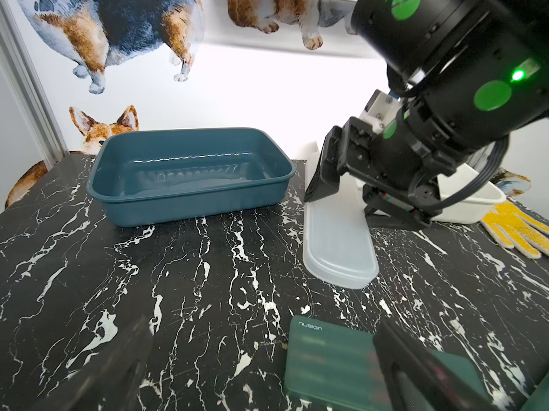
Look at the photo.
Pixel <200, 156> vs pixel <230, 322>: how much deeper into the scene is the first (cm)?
around 26.7 cm
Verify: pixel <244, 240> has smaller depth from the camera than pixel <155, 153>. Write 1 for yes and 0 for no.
1
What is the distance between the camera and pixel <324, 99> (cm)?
around 60.0 cm
